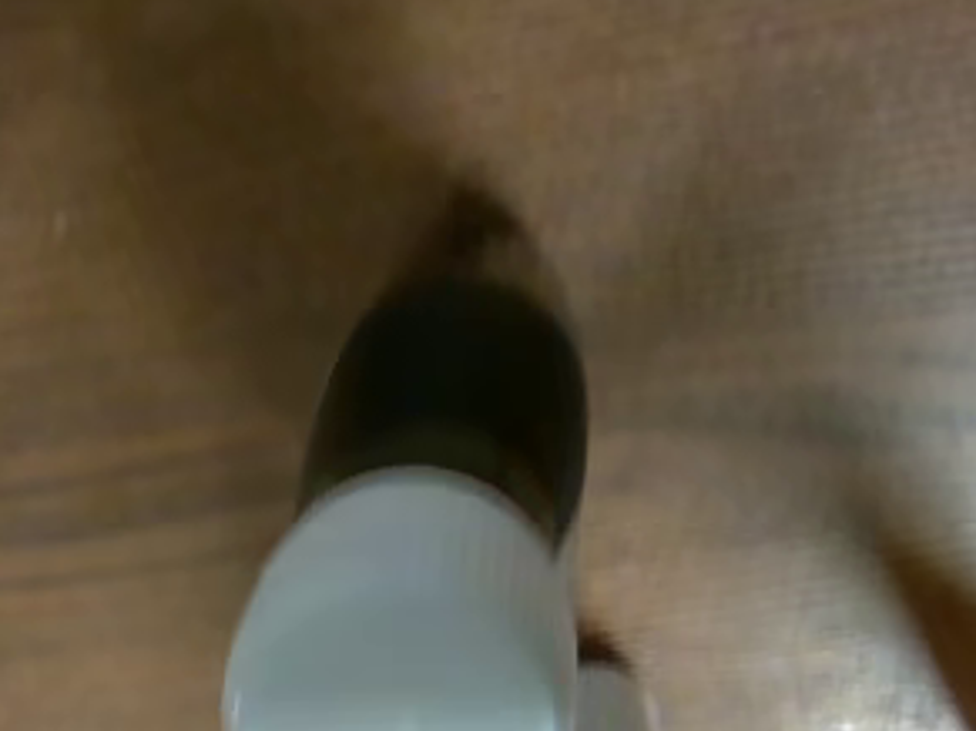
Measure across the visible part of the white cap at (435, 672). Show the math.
Real size: about 2.9 cm
Opposite edges: (226, 672), (571, 672)
Size in the image = 571 - 226 = 345 px
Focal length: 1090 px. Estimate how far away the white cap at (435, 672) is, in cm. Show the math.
Distance from the camera = focal length * real size / size in the image = 1090 * 2.9 / 345 = 9.2 cm
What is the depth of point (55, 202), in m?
0.189
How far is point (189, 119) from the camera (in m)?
0.182
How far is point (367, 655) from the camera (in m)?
0.088
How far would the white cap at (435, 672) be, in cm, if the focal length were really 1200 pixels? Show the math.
Distance from the camera = focal length * real size / size in the image = 1200 * 2.9 / 345 = 10.1 cm
